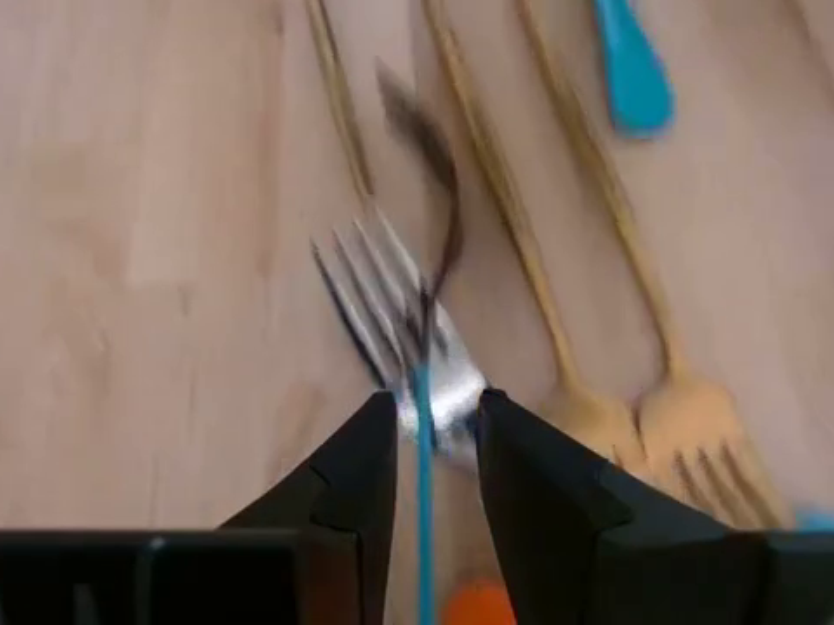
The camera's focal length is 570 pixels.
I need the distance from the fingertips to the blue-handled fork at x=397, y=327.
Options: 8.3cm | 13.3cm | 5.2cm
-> 5.2cm
